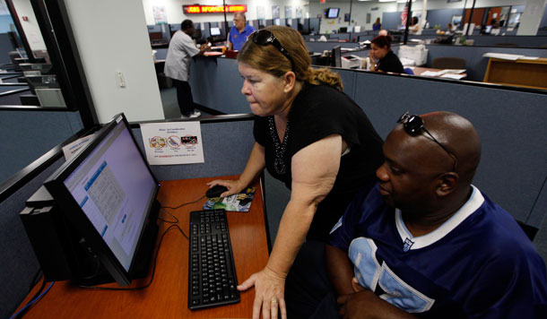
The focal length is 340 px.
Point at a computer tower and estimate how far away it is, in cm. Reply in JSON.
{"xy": [47, 242], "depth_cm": 89.2}
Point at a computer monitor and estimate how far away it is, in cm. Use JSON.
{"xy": [110, 200], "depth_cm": 93.2}
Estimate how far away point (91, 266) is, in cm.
100.4
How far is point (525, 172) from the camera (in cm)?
206.3
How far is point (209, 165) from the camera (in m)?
1.597
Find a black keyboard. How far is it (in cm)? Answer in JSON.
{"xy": [211, 262], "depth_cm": 105.8}
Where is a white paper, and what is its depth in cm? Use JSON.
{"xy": [173, 142], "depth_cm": 151.4}
